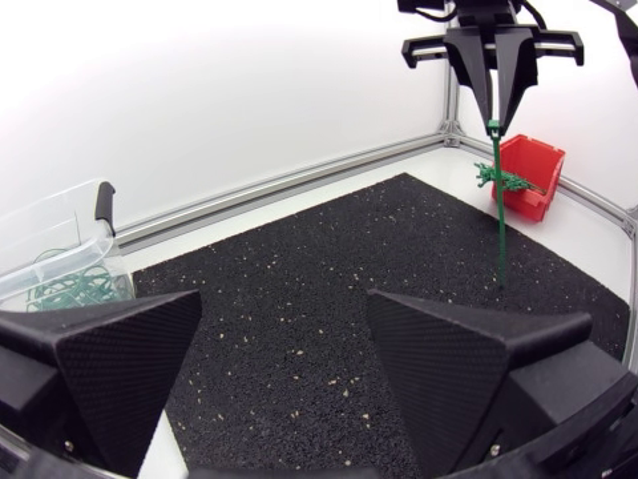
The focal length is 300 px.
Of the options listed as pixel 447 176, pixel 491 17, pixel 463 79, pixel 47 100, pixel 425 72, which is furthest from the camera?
pixel 425 72

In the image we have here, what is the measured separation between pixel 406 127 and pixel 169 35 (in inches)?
26.09

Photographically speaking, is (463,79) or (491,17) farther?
(463,79)

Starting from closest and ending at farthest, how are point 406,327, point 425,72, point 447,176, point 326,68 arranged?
point 406,327 → point 326,68 → point 447,176 → point 425,72

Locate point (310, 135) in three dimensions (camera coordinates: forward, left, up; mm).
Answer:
(633, 16, 228)

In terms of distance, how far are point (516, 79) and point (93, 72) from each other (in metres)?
0.54

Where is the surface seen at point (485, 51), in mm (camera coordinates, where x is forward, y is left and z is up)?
(176, -137, 141)

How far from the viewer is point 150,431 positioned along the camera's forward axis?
0.06 m

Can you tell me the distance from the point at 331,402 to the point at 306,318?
11.1 centimetres

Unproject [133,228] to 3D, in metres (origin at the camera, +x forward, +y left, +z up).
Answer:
(0.466, 0.330, 0.016)

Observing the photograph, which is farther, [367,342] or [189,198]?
[189,198]

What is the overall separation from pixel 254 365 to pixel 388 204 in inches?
15.34

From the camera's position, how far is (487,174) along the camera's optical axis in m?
0.47

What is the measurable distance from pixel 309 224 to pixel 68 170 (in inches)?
17.05

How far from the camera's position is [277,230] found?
498 mm

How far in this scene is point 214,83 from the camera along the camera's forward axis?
45.7 centimetres

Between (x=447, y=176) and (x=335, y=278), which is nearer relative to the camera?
(x=335, y=278)

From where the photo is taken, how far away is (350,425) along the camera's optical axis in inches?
9.40

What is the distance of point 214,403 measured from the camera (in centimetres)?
25.1

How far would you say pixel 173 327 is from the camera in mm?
80

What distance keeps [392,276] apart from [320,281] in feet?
0.32

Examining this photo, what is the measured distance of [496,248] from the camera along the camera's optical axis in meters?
0.44

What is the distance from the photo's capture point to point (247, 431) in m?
0.23
